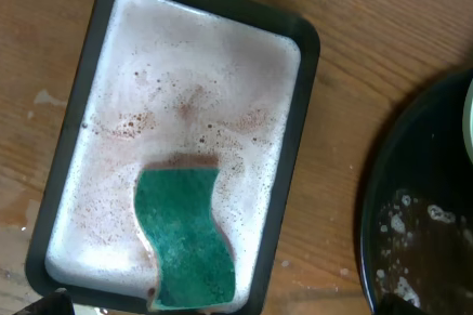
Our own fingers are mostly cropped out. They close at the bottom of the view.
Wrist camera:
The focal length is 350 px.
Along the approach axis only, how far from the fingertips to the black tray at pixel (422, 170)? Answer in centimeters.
25.3
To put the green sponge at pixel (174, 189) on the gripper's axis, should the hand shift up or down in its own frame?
down
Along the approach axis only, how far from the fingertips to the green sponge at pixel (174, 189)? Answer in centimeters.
19.0
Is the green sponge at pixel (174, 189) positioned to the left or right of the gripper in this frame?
left
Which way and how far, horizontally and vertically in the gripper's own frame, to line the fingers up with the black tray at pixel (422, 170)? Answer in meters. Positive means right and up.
0.199, -0.068
